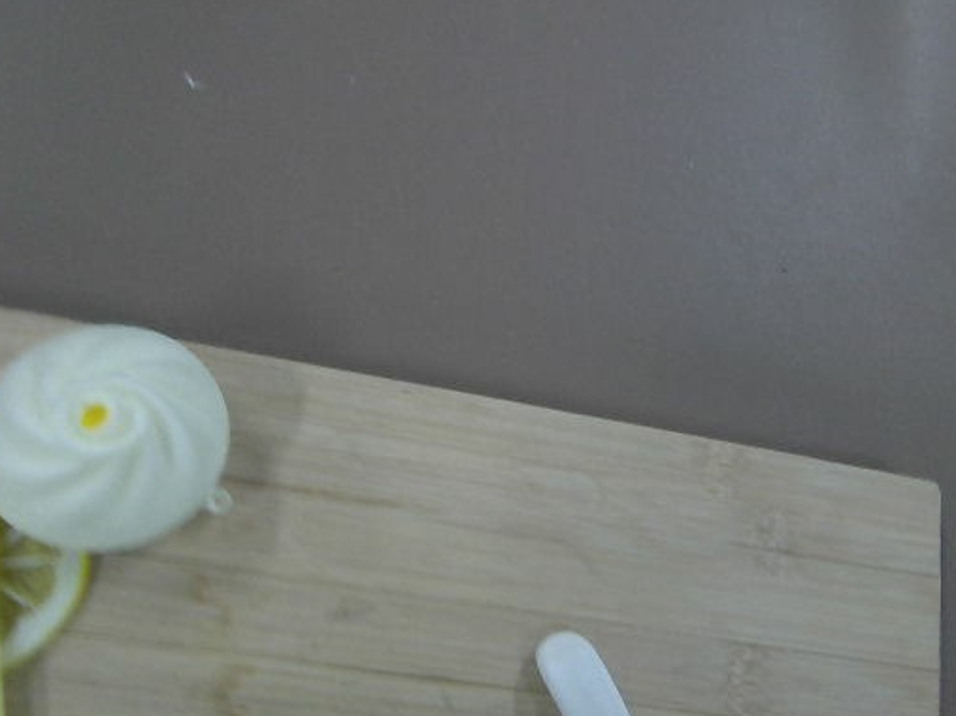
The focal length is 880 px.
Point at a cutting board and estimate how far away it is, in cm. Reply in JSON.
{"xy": [317, 652], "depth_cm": 24.3}
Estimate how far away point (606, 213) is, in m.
0.32
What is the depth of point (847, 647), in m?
0.28
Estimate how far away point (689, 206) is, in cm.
32.9
